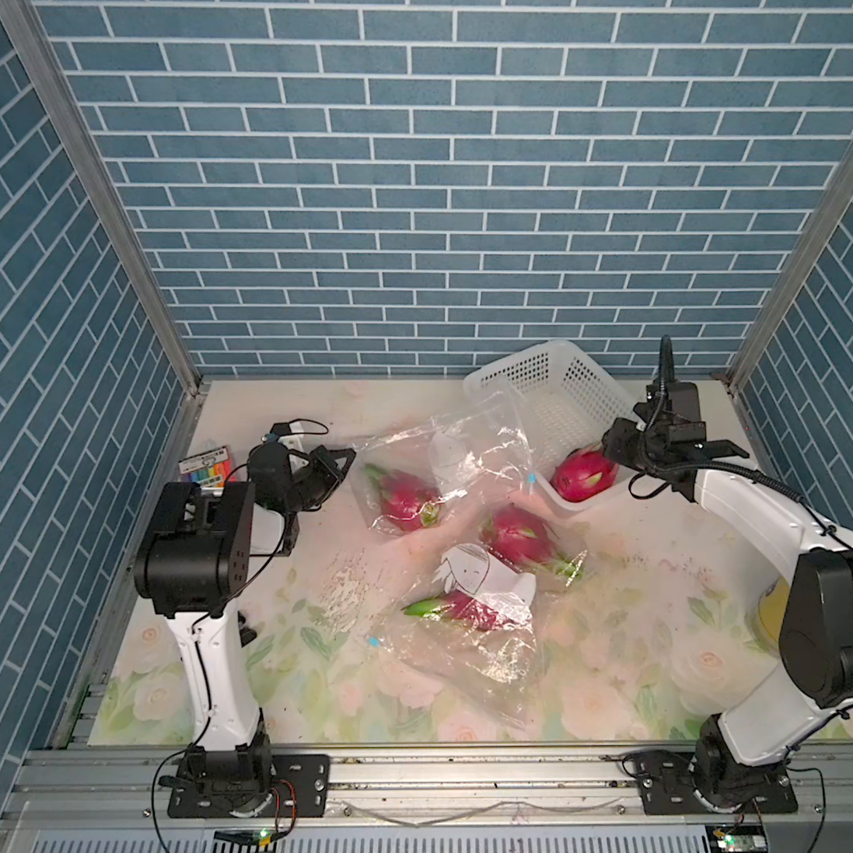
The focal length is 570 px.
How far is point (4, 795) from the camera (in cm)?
74.1
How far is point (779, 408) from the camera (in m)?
1.134
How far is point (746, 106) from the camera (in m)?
0.850
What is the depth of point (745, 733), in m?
0.629
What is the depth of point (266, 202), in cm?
95.6
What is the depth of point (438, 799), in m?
0.746
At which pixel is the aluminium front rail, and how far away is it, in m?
(564, 819), 0.734 m
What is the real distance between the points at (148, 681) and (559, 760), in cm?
59.9
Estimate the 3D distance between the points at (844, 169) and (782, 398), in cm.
41.4
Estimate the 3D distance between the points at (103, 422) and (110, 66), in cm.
52.6
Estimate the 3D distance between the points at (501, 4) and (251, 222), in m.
0.513
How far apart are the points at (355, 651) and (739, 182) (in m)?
0.967
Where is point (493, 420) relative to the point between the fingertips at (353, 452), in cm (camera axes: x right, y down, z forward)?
25.1, -5.7, 0.8
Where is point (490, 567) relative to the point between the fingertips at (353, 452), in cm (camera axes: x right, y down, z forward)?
23.2, 16.7, -16.0
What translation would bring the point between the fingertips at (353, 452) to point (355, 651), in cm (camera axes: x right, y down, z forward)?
2.8, 29.6, -15.5
